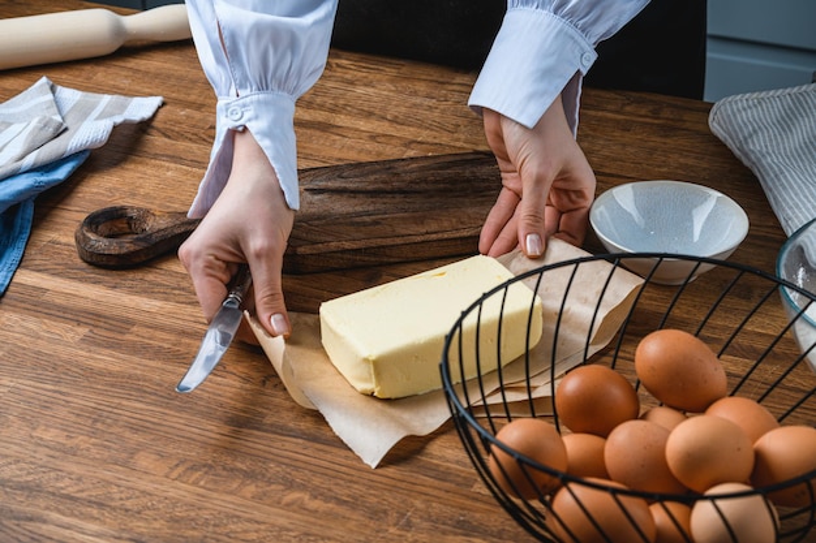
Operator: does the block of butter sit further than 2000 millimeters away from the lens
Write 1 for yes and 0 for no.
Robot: 0
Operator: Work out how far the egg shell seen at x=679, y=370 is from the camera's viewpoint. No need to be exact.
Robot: 879 millimeters
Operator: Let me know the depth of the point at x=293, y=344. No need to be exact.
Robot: 1085 millimeters
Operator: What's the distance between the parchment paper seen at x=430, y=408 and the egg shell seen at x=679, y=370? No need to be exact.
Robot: 210 millimeters
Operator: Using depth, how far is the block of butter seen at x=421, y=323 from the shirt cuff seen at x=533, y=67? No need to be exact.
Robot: 262 millimeters
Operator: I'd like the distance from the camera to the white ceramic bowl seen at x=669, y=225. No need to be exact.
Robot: 1203 millimeters
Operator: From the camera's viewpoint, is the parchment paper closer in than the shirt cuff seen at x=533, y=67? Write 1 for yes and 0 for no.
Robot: 1
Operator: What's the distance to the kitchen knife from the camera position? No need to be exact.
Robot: 1058 millimeters
